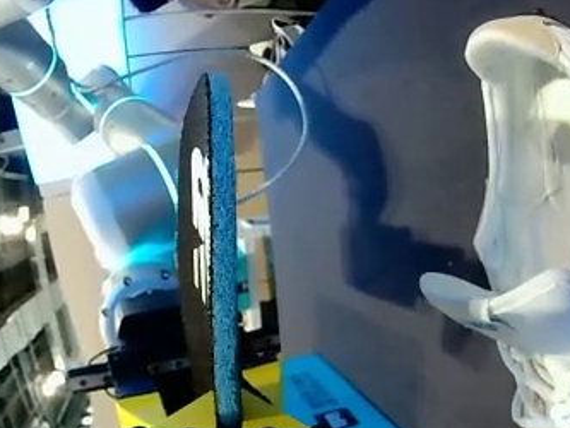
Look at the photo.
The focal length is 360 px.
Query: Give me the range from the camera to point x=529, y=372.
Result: Point x=529, y=372 sits about 150 millimeters away.
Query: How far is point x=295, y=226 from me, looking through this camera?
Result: Its depth is about 820 millimeters.
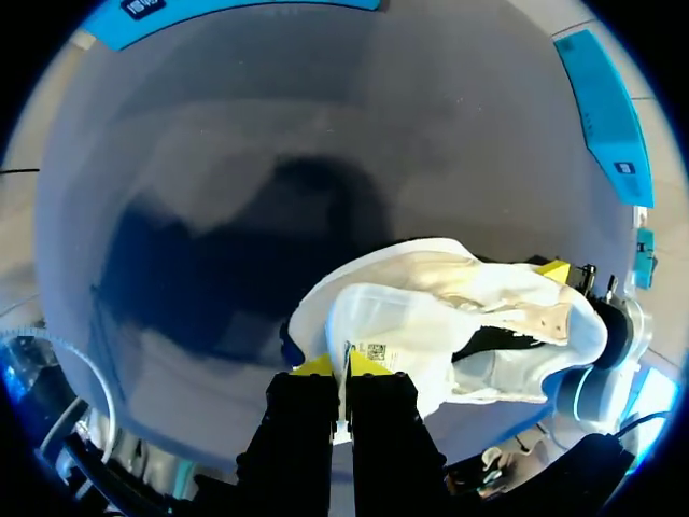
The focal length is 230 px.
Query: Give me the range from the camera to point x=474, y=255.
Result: Point x=474, y=255 sits about 182 millimeters away.
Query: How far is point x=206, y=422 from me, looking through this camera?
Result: Its depth is about 188 millimeters.
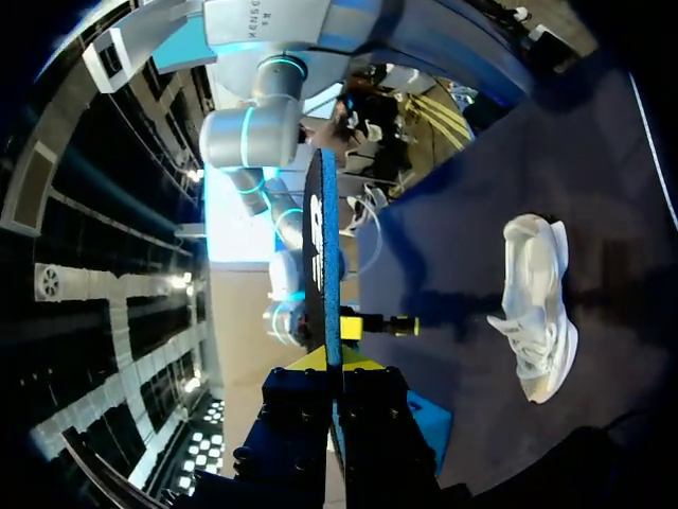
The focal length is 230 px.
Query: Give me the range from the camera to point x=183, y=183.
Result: Point x=183, y=183 sits about 5003 millimeters away.
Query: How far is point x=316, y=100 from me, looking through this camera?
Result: Its depth is about 1983 millimeters.
